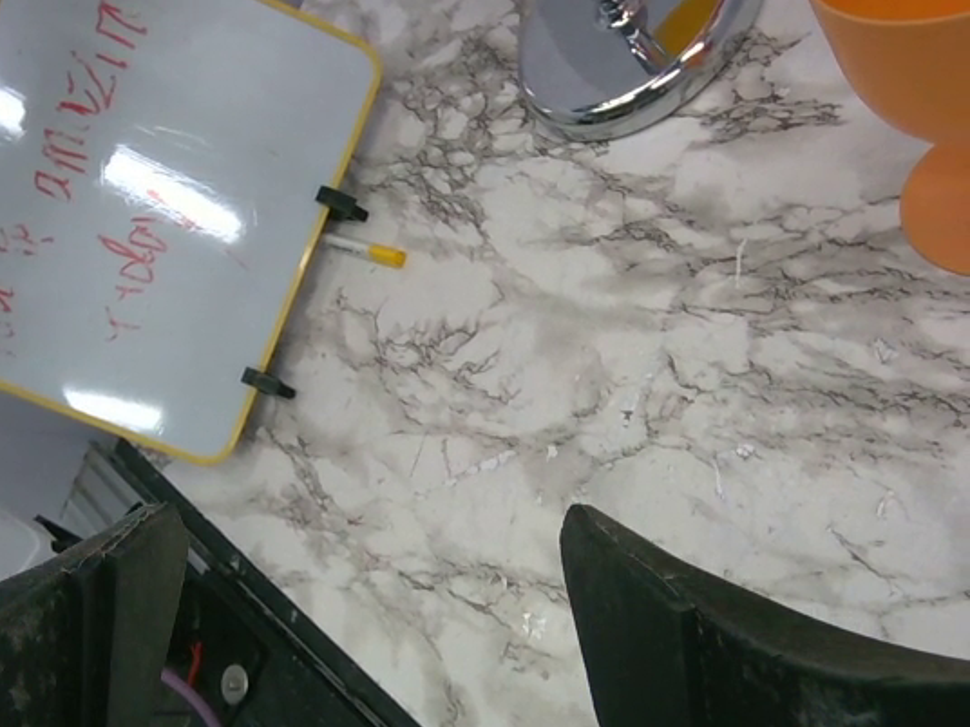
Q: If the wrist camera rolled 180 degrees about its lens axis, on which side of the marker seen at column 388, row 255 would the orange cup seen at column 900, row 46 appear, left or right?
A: left
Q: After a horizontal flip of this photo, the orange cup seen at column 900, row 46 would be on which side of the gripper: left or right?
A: left
